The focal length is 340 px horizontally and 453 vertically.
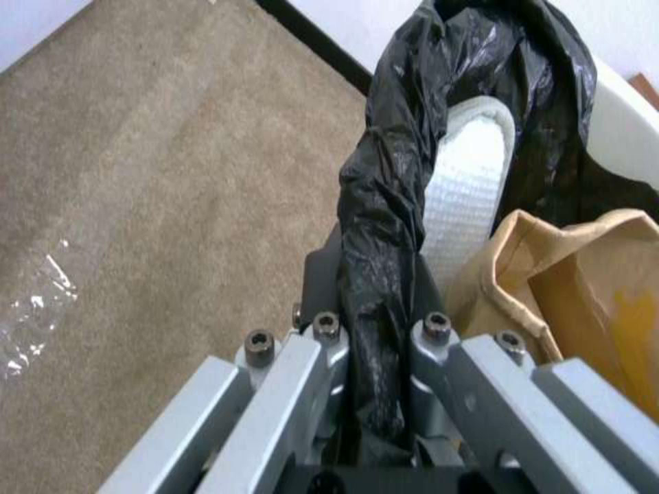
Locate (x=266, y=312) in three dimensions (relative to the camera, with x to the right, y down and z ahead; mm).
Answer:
(-101, 80, 540)

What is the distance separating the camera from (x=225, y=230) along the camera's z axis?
55.6 centimetres

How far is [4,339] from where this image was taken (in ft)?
1.189

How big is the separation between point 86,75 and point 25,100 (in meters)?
0.091

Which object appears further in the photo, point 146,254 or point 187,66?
point 187,66

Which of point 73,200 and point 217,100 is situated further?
point 217,100

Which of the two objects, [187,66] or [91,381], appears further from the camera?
[187,66]

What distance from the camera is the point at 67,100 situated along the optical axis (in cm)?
50.1

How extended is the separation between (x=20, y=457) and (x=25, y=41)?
42.6 cm

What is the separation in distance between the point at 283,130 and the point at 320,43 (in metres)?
0.291

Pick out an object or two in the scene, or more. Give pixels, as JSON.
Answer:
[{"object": "black bag", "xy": [384, 206]}, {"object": "brown paper bag", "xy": [583, 289]}, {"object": "white slipper", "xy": [467, 198]}]

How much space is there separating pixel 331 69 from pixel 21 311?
78.2 cm

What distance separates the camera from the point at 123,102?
0.550 metres

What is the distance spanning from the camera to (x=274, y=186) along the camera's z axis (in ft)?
2.135

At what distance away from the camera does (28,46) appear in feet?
1.587

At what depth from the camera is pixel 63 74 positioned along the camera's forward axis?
513 mm

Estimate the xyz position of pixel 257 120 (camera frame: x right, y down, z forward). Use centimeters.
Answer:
(-14.9, -19.7, 69.6)

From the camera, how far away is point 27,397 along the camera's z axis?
1.163ft
